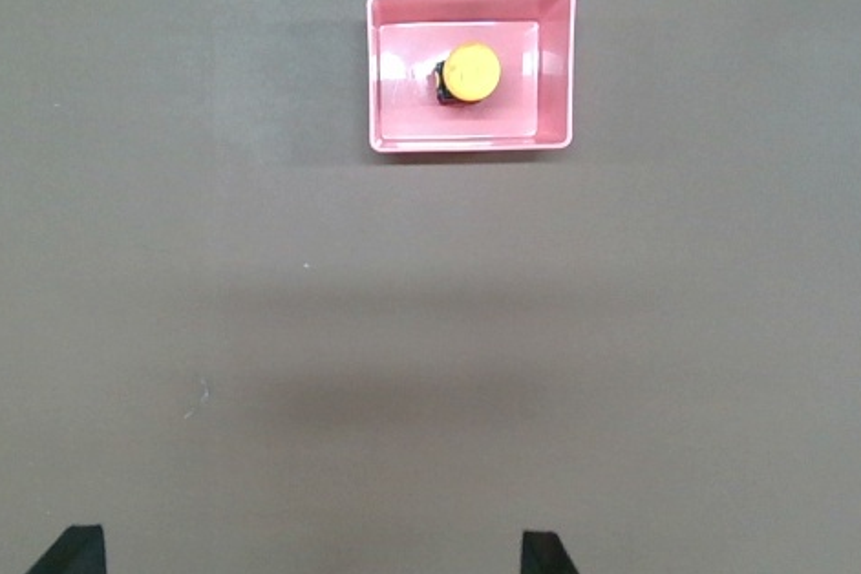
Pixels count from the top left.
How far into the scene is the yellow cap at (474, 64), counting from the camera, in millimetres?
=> The camera is separated from the yellow cap at (474, 64) by 483 millimetres.
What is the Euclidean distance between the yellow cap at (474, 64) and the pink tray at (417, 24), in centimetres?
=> The distance of the yellow cap at (474, 64) from the pink tray at (417, 24) is about 9.2 centimetres.
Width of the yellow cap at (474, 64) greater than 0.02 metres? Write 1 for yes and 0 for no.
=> 1
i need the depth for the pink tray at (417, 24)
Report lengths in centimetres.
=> The estimated depth of the pink tray at (417, 24) from the camera is 55.0 centimetres.
